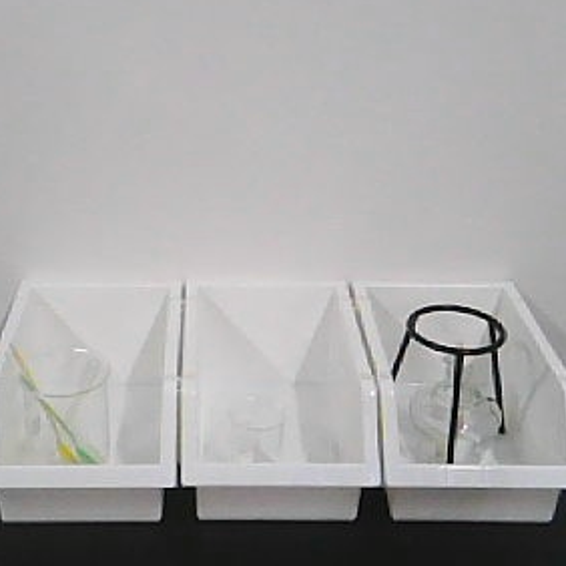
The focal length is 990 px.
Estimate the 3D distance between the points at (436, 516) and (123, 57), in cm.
46.6
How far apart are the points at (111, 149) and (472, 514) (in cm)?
44.1
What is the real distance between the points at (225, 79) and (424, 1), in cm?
18.1
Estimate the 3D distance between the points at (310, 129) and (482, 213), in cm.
18.2
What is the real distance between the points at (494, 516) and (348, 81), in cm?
38.7
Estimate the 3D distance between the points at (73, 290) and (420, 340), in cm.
33.4
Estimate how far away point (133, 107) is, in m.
0.87
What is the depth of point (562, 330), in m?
0.97
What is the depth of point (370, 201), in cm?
91.2
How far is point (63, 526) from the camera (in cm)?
79.4
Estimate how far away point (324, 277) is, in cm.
93.9
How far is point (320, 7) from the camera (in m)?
0.84
